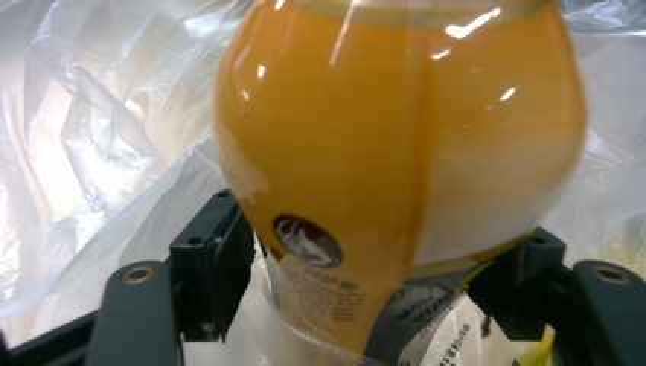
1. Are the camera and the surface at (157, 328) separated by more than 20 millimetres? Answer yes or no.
yes
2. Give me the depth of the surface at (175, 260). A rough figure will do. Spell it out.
sixty-eight millimetres
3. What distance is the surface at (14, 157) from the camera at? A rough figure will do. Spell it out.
two hundred thirteen millimetres
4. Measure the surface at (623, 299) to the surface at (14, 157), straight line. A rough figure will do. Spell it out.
two hundred ninety-nine millimetres
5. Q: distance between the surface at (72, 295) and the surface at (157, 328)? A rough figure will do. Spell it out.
one hundred forty-four millimetres
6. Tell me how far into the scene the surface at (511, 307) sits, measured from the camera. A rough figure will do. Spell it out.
seventy-three millimetres
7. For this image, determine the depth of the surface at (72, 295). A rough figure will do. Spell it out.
one hundred fifty-six millimetres
